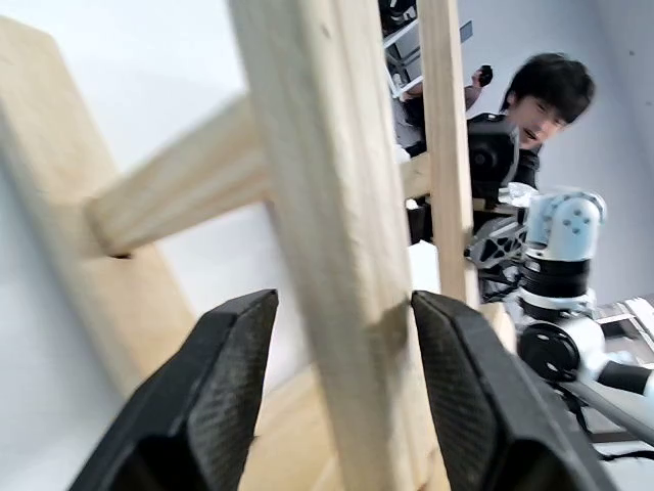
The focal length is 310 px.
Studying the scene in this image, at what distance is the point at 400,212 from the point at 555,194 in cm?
24.6

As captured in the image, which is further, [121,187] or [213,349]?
[121,187]

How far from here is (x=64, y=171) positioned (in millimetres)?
147

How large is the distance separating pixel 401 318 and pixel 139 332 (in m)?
0.132

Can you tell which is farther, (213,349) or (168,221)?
(168,221)

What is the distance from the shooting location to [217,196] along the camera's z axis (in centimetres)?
11.0

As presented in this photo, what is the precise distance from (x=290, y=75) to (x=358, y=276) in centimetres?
4.8

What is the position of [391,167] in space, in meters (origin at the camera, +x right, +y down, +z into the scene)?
(0.016, -0.030, 0.090)

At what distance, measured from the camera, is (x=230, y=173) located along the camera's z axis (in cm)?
10.1

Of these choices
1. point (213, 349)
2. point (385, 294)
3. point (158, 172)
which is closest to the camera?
point (213, 349)

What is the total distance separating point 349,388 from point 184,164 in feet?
0.307

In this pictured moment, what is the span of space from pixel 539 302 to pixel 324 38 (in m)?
0.334

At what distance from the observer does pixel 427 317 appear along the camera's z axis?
0.260 feet

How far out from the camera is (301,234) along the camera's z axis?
0.253 ft

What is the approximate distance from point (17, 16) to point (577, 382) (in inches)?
20.74

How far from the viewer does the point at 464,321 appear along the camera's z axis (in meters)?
0.070

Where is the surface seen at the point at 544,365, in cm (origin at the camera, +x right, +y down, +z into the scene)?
(21.9, 10.1, 32.9)

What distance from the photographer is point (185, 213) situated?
4.74 inches

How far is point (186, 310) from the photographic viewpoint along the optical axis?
0.527 ft

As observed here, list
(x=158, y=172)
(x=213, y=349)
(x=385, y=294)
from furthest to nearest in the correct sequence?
1. (x=158, y=172)
2. (x=385, y=294)
3. (x=213, y=349)

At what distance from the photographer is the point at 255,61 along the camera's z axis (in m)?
0.070

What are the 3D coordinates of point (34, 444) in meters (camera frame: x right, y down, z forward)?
(-0.124, 0.071, 0.123)

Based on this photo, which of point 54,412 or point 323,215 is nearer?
point 323,215
